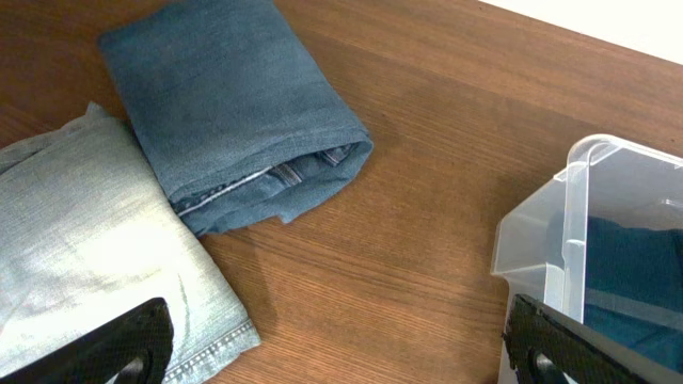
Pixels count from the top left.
Query: Q: lateral offset of the grey garment at (257, 144) from the end effector's fingertips.
Result: About 7.3 cm to the left.
Query: Work out how far the grey garment at (257, 144) is from the camera's viewpoint.
Result: 29.6 cm, roughly.
